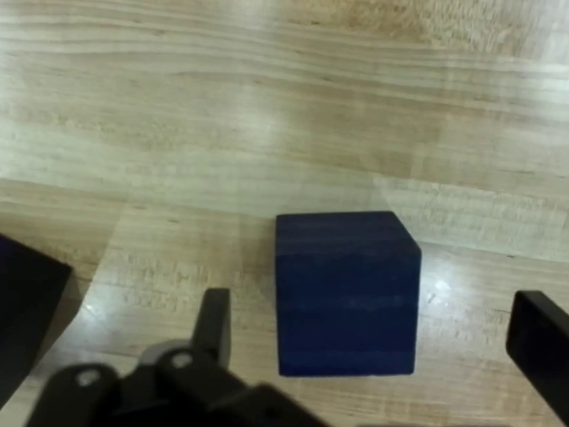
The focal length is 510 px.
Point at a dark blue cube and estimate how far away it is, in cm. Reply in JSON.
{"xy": [347, 300], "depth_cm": 18.0}
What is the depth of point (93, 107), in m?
0.21
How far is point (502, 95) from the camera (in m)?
0.20
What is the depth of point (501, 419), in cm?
25.5
